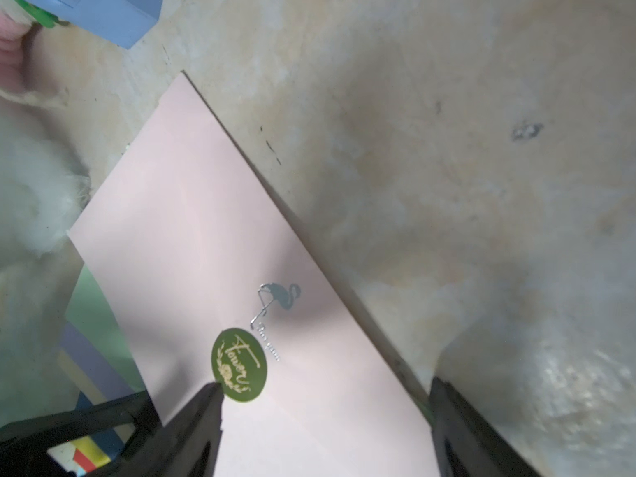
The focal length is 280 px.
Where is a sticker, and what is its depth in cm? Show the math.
Position in the image: (239, 365)
Edge pixels: (239, 329), (239, 402)
Apparent span = 402 − 329 = 73 px
Physical span ≈ 3.5 cm
Distance = focal length × physical span / apparent span = 280 × 3.5 / 73 = 13.4 cm
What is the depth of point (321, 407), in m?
0.116
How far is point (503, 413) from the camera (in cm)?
9.0
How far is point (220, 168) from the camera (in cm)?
12.6
